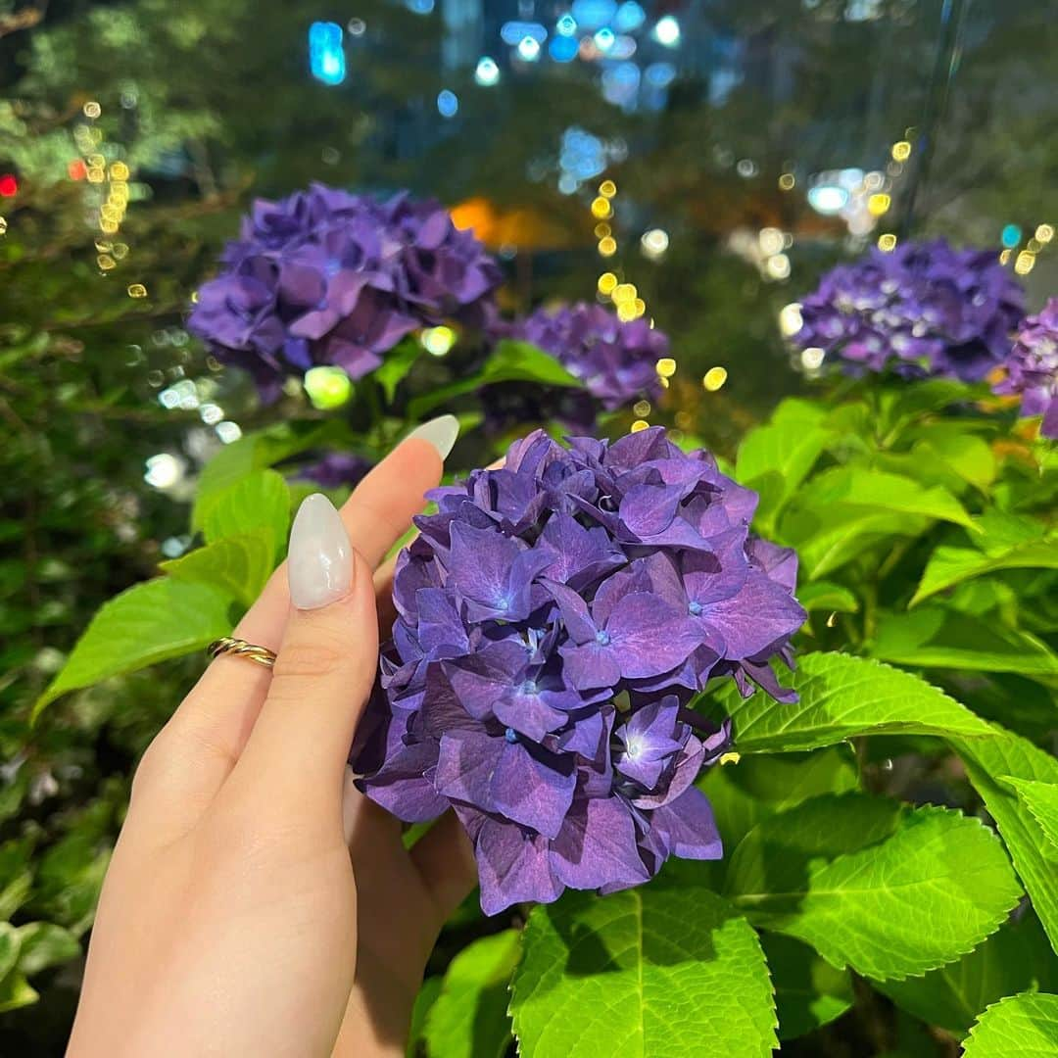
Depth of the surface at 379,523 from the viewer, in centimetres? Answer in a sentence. Measured from the camera, the surface at 379,523 is 32.6 centimetres away.
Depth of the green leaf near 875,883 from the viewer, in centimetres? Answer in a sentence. Measured from the camera, the green leaf near 875,883 is 30.9 centimetres away.
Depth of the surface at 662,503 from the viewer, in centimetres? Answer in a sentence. Measured from the camera, the surface at 662,503 is 25.4 centimetres away.
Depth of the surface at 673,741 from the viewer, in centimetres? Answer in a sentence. Measured from the camera, the surface at 673,741 is 24.4 centimetres away.
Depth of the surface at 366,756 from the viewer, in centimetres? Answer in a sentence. Measured from the camera, the surface at 366,756 is 27.1 centimetres away.
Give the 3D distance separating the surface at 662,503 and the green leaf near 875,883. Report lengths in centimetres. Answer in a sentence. Taking depth into account, the surface at 662,503 and the green leaf near 875,883 are 13.3 centimetres apart.
